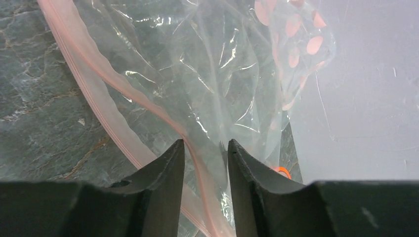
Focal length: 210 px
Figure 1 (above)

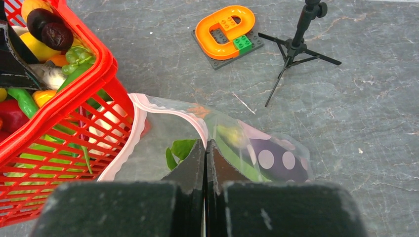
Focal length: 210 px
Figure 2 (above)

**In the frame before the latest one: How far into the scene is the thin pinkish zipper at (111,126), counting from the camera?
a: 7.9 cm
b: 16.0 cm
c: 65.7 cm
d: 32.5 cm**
b

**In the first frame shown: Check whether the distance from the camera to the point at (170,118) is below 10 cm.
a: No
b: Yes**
a

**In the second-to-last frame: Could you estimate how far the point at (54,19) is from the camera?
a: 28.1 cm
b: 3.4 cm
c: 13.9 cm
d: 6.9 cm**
c

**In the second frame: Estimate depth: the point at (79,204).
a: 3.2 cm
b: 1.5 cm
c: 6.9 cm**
a

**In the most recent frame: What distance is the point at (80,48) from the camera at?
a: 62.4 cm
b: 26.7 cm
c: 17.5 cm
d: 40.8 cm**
d

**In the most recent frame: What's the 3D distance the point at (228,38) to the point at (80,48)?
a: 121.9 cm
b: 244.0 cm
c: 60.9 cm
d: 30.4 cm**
d

